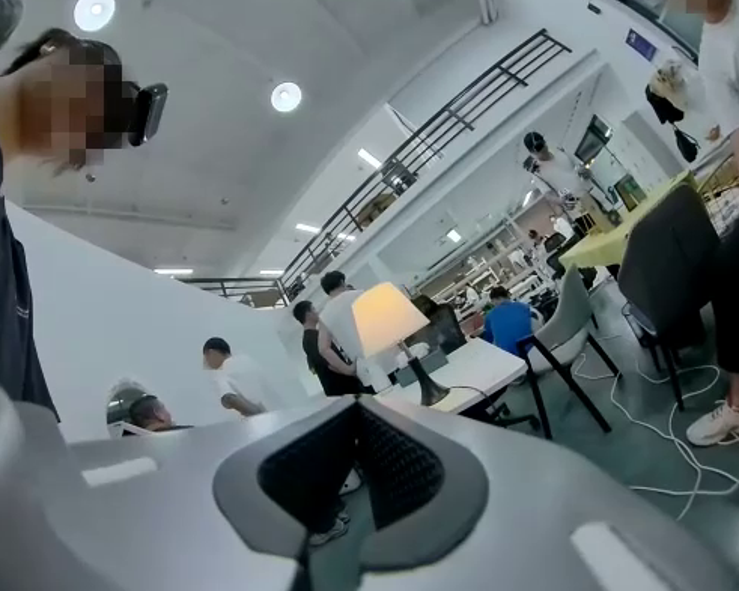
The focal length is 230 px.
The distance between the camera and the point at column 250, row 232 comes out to 5.37 meters.
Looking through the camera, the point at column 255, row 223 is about 5.19 meters away.
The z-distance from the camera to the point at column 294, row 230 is 5.69 meters.
